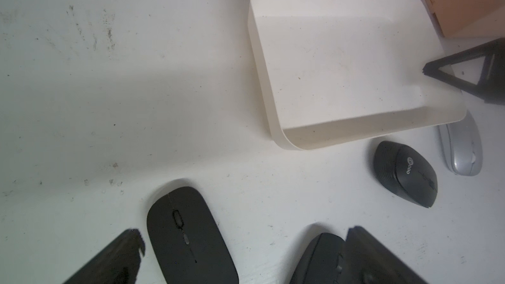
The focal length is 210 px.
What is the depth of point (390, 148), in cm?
28.1
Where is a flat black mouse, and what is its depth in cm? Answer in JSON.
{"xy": [192, 248], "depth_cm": 19.5}
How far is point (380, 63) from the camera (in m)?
0.34
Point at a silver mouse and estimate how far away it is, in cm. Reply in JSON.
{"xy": [461, 146], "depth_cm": 30.9}
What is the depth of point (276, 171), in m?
0.25
